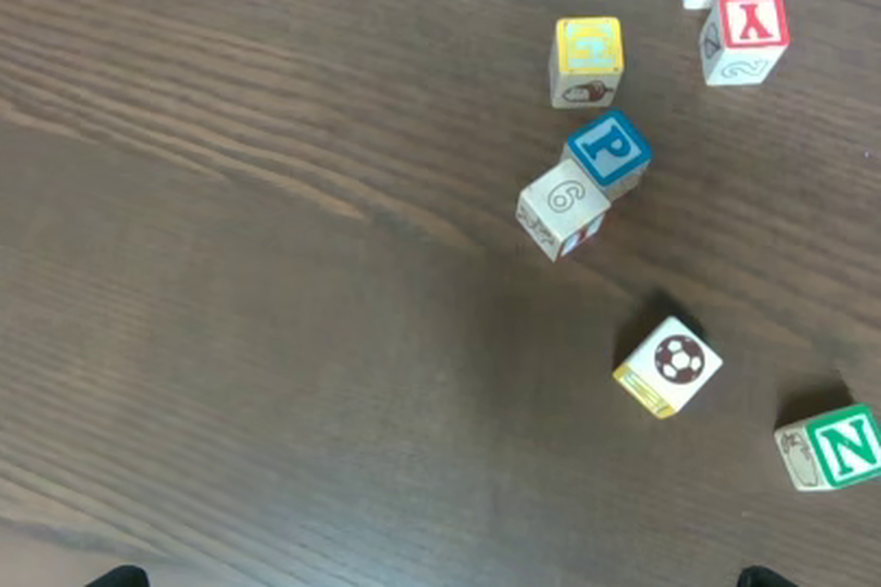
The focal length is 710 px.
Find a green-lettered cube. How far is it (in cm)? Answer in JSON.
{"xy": [832, 446], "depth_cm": 29.3}
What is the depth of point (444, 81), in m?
0.37
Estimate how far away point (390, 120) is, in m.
0.36
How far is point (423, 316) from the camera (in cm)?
34.2
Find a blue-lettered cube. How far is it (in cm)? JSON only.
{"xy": [610, 148], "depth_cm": 32.4}
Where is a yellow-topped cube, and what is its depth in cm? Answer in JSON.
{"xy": [586, 57], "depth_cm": 33.4}
